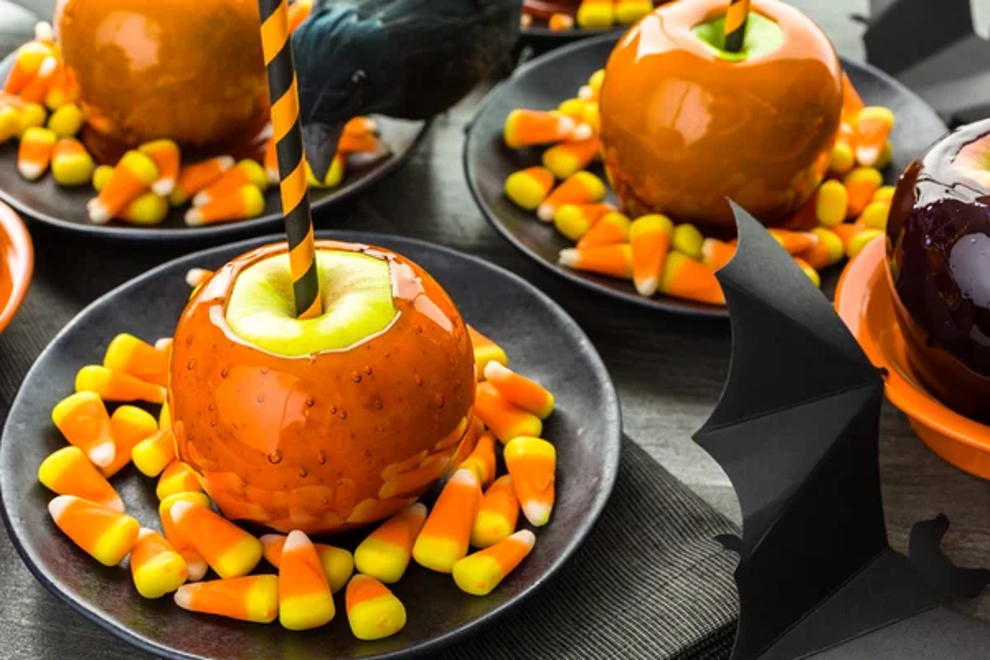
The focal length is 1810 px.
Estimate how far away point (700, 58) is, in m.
0.528
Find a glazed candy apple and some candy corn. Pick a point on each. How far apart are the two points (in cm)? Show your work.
Glazed candy apple: at (322, 390), depth ≈ 42.0 cm
Candy corn: at (233, 598), depth ≈ 42.5 cm
Gap across the image ≈ 5.4 cm
Depth gap = 42.5 - 42.0 = 0.5 cm
Straight-line distance = √(gap across the image² + depth gap²) = √(5.4² + 0.5²) = 5.4 cm
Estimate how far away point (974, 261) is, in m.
0.442
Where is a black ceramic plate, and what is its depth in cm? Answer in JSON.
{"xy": [560, 88], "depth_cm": 63.5}
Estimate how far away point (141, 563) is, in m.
0.433
